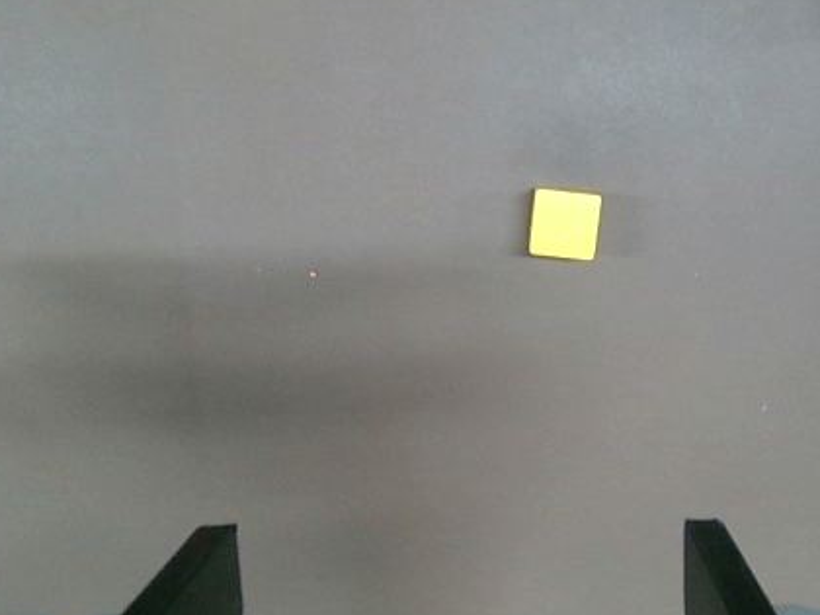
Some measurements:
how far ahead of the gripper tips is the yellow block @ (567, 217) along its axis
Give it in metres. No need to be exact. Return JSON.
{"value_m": 0.42}
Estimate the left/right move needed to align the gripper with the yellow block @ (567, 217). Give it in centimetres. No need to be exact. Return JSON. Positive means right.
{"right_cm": 6}
